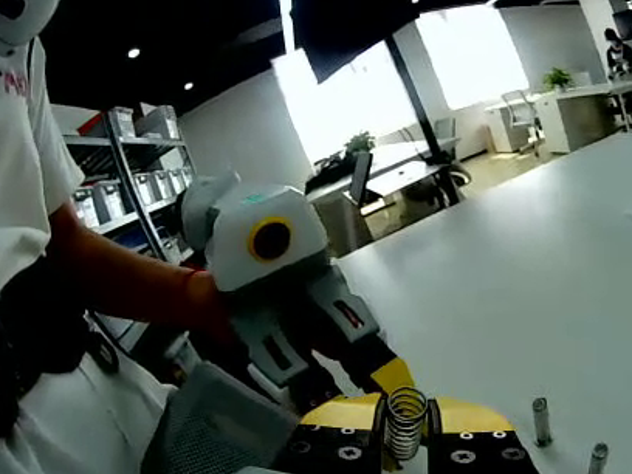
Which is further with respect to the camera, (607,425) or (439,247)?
(439,247)

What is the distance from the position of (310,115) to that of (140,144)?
8.009ft

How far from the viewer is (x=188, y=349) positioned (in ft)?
5.977

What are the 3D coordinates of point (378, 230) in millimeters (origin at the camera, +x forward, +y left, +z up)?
(3052, -588, 65)

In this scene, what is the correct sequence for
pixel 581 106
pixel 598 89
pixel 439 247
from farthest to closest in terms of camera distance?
1. pixel 581 106
2. pixel 598 89
3. pixel 439 247

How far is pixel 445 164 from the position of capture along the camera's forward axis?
91.2 cm

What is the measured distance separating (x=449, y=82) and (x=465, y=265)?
14.679 feet

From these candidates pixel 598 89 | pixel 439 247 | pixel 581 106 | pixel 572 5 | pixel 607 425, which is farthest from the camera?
pixel 572 5

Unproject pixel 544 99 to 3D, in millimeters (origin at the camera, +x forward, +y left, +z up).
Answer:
(2974, -2615, 1700)

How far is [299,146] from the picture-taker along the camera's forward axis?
4.236 meters

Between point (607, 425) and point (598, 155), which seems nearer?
point (607, 425)

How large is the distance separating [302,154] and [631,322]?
4.239 metres

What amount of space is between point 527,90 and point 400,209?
3.253m

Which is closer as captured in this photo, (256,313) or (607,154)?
(256,313)

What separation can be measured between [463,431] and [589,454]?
0.205 metres

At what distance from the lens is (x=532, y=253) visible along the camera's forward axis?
1.437 ft

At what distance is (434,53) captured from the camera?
3942 millimetres

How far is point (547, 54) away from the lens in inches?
145.17

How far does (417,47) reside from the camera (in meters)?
3.941

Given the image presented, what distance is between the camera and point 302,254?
0.196 m

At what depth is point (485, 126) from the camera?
4152 mm

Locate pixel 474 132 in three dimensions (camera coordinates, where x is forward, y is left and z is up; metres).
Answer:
(4.203, -2.241, 1.557)

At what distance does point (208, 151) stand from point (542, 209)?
4395 mm
